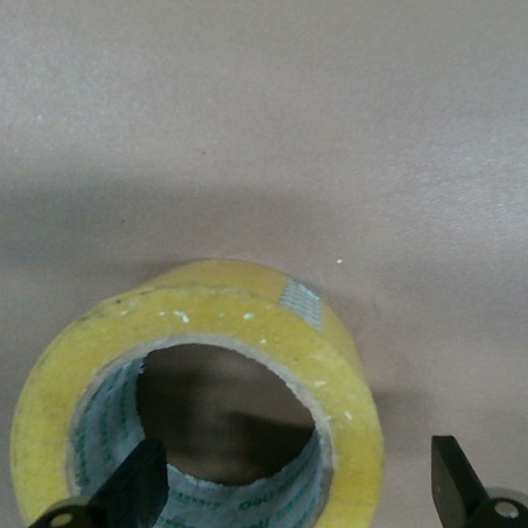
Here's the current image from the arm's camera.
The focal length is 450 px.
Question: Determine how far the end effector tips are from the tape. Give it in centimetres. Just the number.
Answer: 7.4

